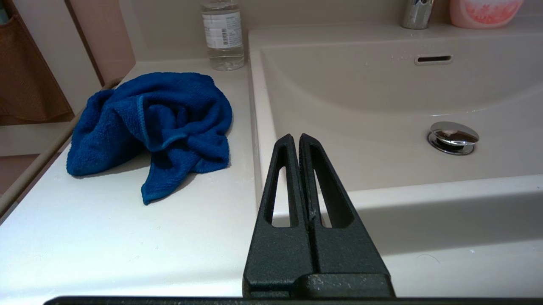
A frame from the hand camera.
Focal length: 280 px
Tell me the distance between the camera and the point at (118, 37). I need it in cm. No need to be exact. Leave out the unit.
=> 50
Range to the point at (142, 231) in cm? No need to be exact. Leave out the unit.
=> 21
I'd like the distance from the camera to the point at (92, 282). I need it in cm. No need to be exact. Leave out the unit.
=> 18
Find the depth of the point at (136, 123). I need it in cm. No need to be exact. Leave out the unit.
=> 22
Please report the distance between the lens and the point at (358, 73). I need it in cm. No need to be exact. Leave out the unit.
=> 46
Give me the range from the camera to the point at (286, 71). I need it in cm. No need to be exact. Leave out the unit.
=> 44
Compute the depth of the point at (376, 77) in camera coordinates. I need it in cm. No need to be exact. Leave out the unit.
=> 46
